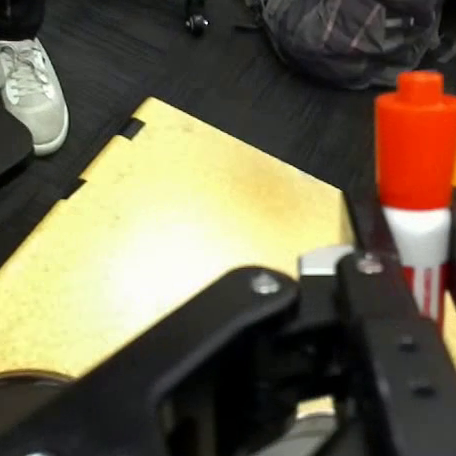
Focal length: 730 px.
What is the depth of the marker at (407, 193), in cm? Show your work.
Actual size ≈ 1.6 cm
Edge pixels: (378, 191), (450, 198)
Size in pixels = √((450 − 378)² + (198 − 191)²) = 72 px
Depth = focal length × actual size / size in pixels = 730 × 1.6 / 72 = 16.2 cm
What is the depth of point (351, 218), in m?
0.153
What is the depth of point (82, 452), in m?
0.085
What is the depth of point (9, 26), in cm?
128.0
